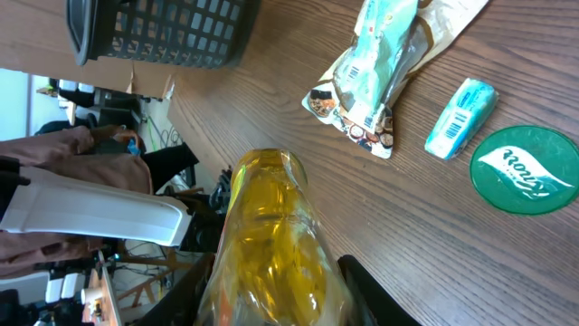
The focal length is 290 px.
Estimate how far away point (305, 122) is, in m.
0.48
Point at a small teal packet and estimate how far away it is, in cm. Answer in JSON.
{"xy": [469, 109], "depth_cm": 26.1}
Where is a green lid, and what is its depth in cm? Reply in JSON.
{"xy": [526, 158], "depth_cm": 20.5}
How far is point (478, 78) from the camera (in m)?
0.30
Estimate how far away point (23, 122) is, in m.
2.85
